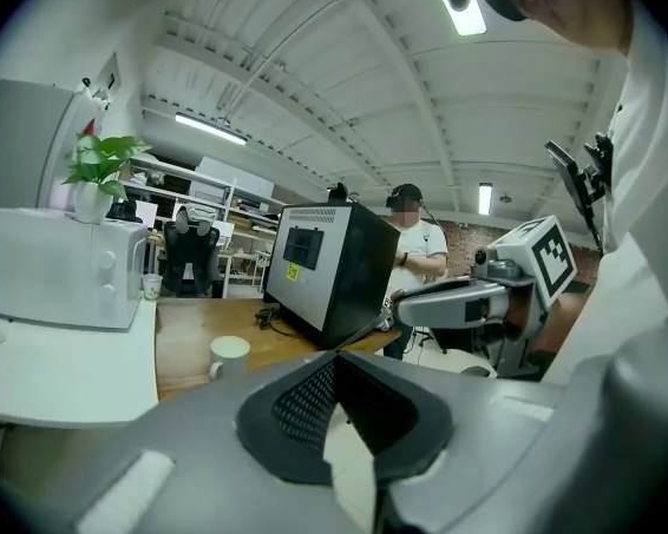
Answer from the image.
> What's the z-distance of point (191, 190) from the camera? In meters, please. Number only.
3.28
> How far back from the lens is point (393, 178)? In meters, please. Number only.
3.45
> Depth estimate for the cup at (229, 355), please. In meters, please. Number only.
0.30
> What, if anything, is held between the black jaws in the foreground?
nothing
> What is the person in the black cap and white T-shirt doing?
standing and watching
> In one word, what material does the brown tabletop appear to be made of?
wood
